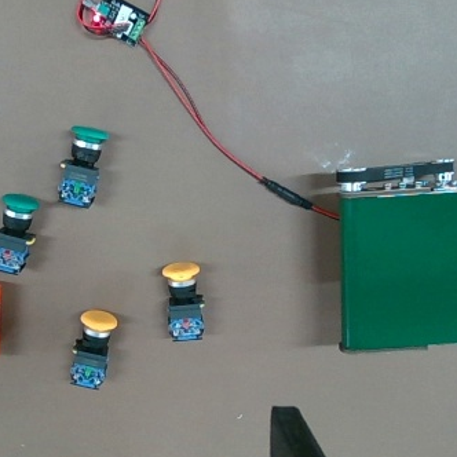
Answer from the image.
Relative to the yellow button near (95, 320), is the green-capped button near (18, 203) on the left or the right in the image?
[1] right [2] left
2

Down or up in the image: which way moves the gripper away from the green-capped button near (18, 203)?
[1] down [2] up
1

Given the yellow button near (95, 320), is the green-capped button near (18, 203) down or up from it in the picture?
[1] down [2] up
2

